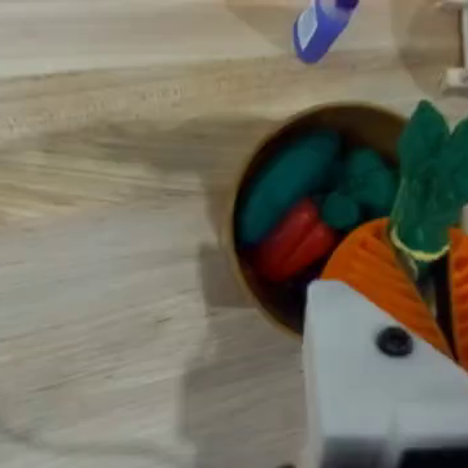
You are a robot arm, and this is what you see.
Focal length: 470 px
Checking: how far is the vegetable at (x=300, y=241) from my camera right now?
0.292 meters

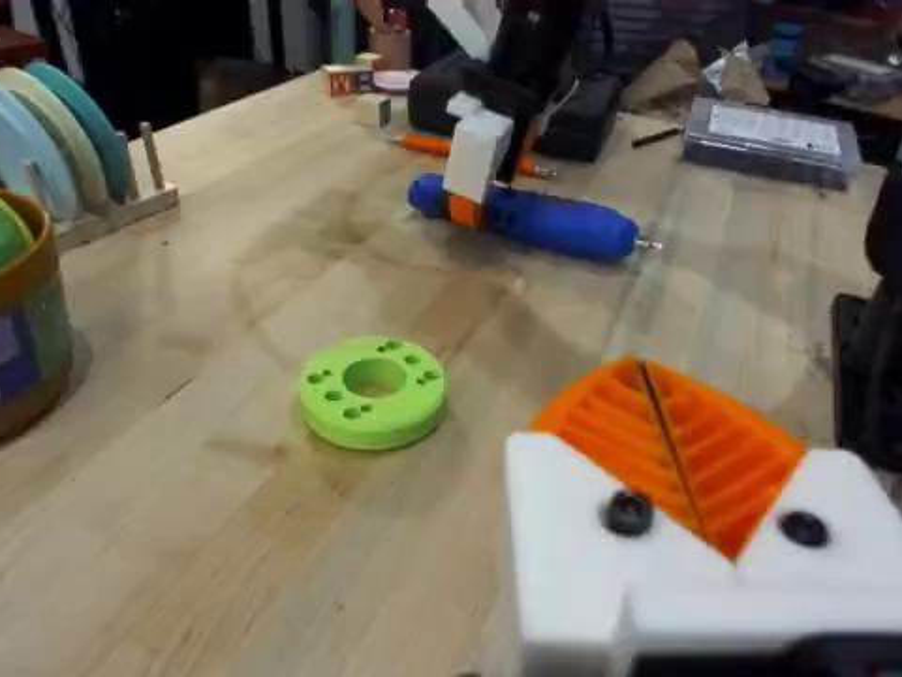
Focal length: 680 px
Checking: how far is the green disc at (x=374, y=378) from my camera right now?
0.426 meters

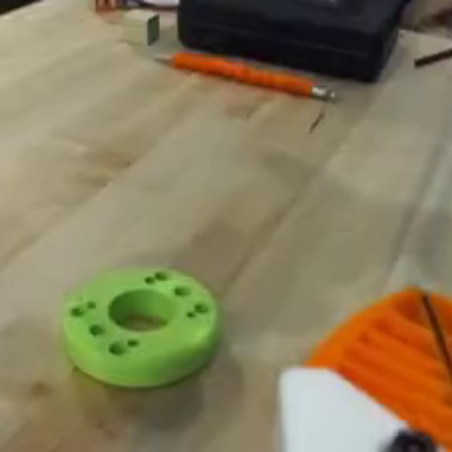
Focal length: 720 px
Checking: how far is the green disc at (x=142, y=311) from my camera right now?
0.427 meters

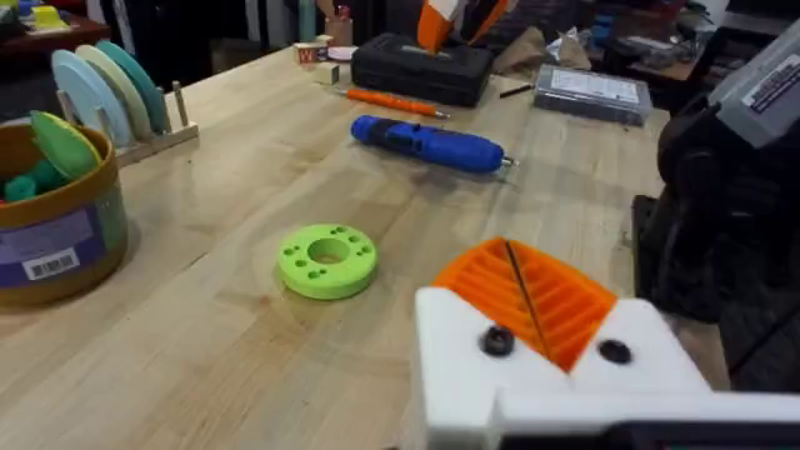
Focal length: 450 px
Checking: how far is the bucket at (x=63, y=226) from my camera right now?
0.331 meters

